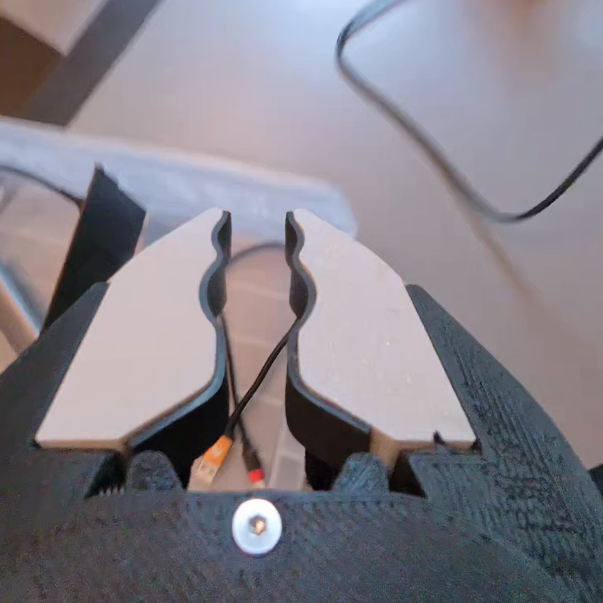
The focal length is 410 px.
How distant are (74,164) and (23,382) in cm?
20.6

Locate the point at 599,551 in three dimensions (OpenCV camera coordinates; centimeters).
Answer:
(3.6, 3.0, 6.1)

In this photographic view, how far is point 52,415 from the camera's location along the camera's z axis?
0.065 m

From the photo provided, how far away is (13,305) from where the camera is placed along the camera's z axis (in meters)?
0.278

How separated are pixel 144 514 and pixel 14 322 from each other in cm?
29.3

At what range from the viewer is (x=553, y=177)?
0.932ft

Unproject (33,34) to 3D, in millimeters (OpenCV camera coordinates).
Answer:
(-234, -233, 305)

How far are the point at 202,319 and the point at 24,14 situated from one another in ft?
1.333

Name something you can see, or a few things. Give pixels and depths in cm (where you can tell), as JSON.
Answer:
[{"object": "red-tipped plug", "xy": [253, 471], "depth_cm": 28.3}, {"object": "orange plug", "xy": [213, 458]}, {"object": "black divider", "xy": [99, 246], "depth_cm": 24.2}, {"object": "silver hub", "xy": [0, 289], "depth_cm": 27.8}]

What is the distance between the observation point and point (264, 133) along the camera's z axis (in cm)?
29.4

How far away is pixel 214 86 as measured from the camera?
297mm

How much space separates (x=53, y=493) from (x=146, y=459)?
12 millimetres

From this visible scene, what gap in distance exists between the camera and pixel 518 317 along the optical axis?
0.283m

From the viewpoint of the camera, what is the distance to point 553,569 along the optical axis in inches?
2.32

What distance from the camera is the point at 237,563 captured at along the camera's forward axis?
5.1cm
